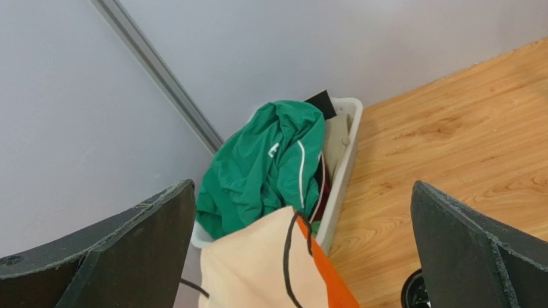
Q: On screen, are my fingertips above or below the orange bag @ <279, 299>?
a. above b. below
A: a. above
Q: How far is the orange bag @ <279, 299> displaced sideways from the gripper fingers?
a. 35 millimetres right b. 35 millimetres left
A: b. 35 millimetres left
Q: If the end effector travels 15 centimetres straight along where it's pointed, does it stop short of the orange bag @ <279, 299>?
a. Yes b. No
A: b. No
